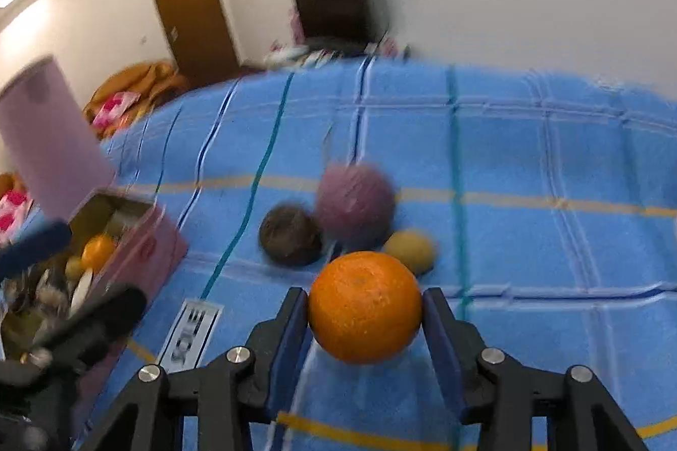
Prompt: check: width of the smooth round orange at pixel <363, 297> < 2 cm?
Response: No.

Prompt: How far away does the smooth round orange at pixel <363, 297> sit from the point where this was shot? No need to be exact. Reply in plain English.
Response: Measured from the camera, the smooth round orange at pixel <363, 297> is 11 cm away.

